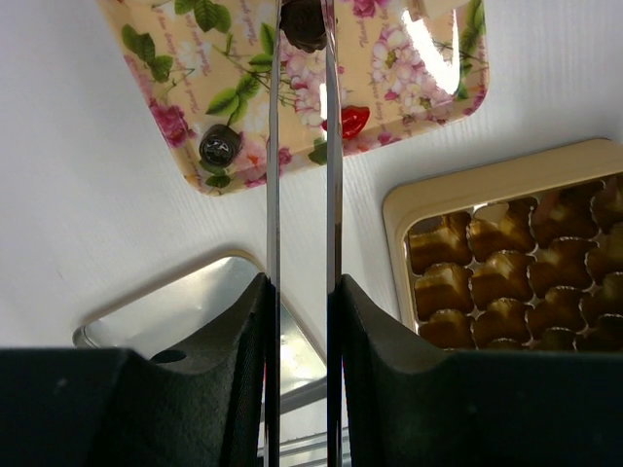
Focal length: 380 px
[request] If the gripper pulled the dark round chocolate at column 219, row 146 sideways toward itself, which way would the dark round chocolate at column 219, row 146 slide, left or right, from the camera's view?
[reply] right
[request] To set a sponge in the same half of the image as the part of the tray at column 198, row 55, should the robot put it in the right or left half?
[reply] left
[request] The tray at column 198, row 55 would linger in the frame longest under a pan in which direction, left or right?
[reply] left
